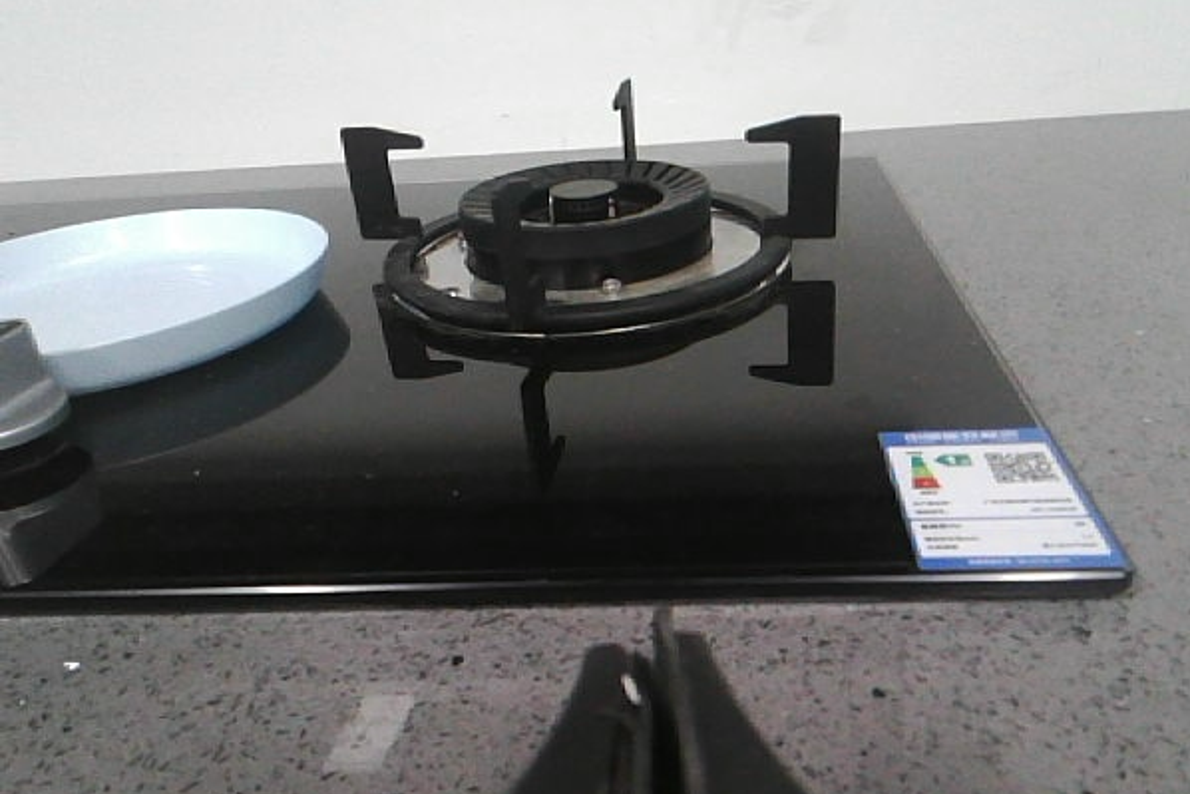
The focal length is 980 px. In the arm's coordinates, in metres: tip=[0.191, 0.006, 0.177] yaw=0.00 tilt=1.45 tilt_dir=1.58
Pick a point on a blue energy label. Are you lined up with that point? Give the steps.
Blue energy label: pixel (993, 496)
Spot straight below the gripper: below the picture
Error right in the picture ≈ 0.084 m
Error up in the picture ≈ 0.131 m
Picture right, in the arm's axes = (cos(yaw), sin(yaw)) = (cos(0.00), sin(0.00)) = (1.000, 0.000)
Picture up, in the arm's axes = (-sin(yaw), cos(yaw)) = (0.000, 1.000)
Move = error right × picture right + error up × picture up = 0.084 × (1.000, 0.000) + 0.131 × (0.000, 1.000) = (0.084, 0.131) m
New position = tip + move = (0.191, 0.006) + (0.084, 0.131) = (0.275, 0.137) m
Length of the move = √(0.084² + 0.131²) = 0.156 m
Lined up (within 0.02 m)? 0.156 ≥ 0.02, so no
